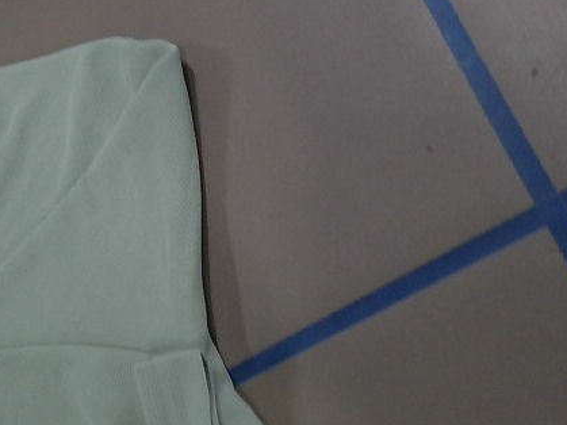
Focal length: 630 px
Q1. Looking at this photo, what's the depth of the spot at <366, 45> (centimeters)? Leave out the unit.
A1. 30.8

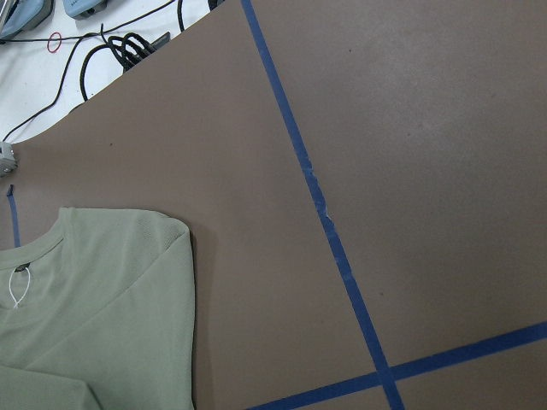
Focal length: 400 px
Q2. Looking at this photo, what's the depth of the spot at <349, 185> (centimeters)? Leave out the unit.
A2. 33.7

